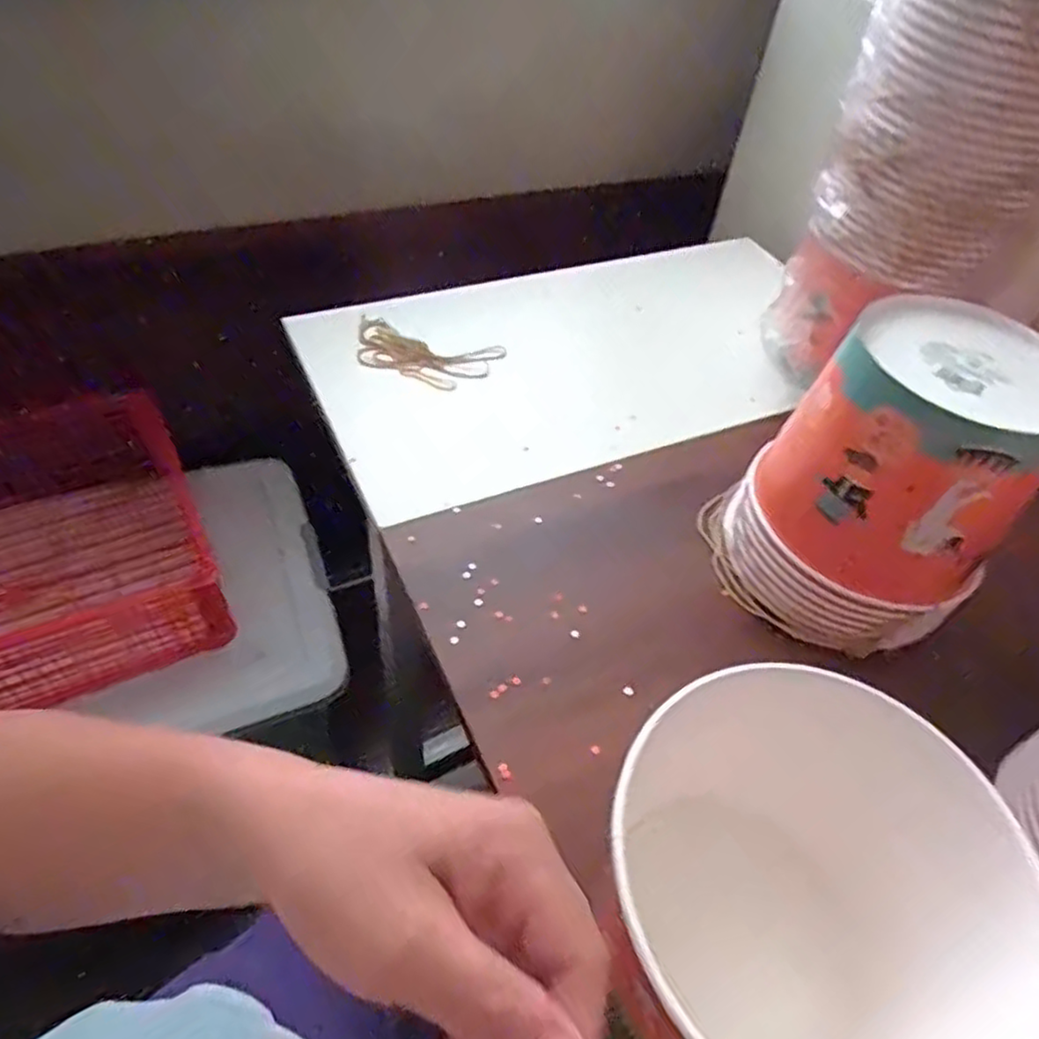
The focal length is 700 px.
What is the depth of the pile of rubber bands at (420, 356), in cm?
64.5
